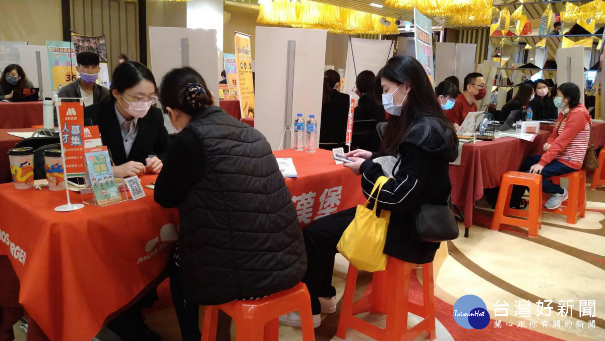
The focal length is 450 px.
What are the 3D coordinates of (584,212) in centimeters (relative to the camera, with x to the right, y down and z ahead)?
(296, 44, 466)

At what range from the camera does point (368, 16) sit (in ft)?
29.3

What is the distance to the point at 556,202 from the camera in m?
4.56

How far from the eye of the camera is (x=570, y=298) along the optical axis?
2869mm

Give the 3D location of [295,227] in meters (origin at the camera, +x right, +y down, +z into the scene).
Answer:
(-0.03, 0.22, 1.71)

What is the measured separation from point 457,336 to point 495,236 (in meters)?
1.85

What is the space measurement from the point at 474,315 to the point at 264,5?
7025 mm

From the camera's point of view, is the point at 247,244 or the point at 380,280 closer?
the point at 247,244

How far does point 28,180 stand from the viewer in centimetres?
182

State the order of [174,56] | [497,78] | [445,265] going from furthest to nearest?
[497,78]
[174,56]
[445,265]

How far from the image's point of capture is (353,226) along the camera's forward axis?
6.57ft

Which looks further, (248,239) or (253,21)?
(253,21)

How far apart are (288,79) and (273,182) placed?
2.23 metres

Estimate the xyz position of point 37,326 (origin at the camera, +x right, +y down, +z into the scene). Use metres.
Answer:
(-0.92, 0.54, 1.55)

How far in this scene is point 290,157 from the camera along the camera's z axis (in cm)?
277

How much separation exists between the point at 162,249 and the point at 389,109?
1208mm

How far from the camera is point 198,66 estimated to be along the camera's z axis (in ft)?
12.9

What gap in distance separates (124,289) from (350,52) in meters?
5.72

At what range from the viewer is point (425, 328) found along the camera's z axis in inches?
89.6

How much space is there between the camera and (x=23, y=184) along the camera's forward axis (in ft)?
5.90

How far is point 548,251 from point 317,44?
2.54 metres

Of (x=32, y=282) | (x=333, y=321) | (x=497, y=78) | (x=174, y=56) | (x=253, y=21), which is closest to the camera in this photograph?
(x=32, y=282)

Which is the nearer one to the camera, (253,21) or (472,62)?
(472,62)
